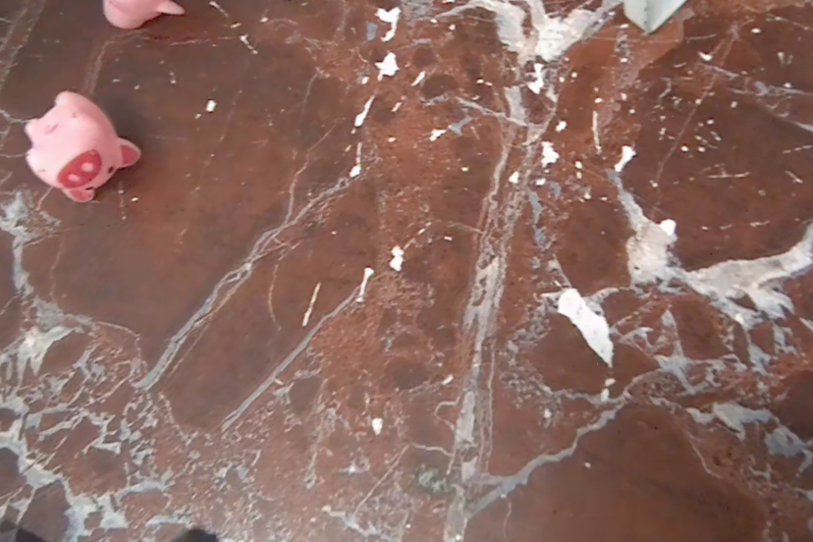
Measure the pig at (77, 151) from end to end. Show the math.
Real size ≈ 3.9 cm
Opposite edges: (42, 115), (105, 180)
Size in pixels = √((105 − 42)² + (180 − 115)²) = 91 px
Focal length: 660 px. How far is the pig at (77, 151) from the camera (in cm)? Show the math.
Distance from the camera = focal length × real size / size in pixels = 660 × 3.9 / 91 = 28.3 cm
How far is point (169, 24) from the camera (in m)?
0.32
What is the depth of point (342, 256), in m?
0.25
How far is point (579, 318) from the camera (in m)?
0.23
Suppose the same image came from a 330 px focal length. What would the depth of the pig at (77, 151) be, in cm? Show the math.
Distance from the camera = focal length × real size / size in pixels = 330 × 3.9 / 91 = 14.1 cm
